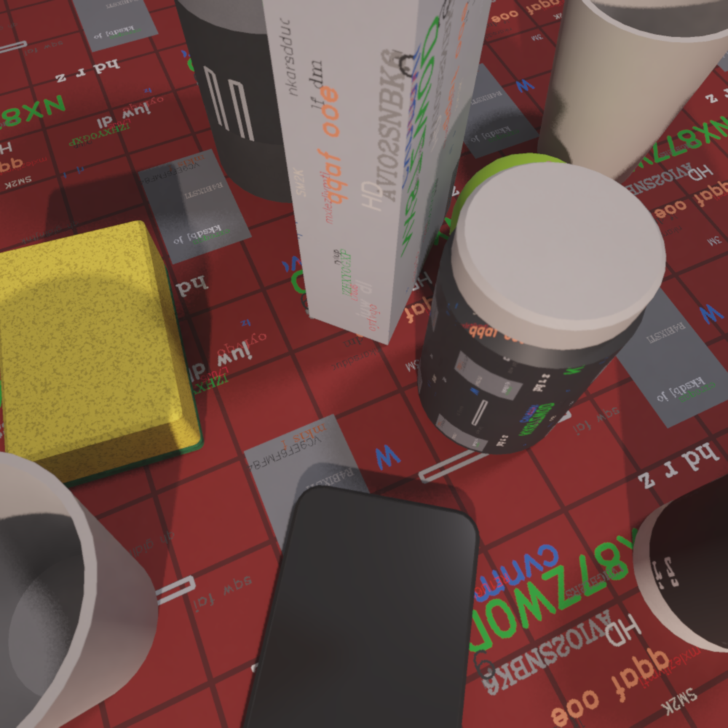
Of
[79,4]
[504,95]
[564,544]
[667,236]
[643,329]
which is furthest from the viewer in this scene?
[79,4]

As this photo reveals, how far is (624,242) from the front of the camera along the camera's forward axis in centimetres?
16.7

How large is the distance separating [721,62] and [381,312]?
0.287m

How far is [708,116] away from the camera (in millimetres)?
343

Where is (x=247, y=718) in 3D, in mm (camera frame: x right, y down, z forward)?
(-40, 122, 205)

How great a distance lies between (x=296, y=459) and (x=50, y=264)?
131 mm

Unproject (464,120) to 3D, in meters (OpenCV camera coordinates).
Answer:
(0.042, -0.103, 0.252)

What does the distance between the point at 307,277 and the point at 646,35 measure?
0.162m

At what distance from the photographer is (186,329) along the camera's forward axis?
27.9 cm

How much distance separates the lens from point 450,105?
209 mm

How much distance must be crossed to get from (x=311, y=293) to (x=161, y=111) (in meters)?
0.167

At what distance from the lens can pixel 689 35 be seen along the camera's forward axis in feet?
0.910

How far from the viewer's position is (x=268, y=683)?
0.208 m

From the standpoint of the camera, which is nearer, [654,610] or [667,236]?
[654,610]

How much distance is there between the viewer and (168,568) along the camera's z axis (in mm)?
233

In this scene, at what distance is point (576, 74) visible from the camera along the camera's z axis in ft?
0.861

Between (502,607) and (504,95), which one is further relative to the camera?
(504,95)

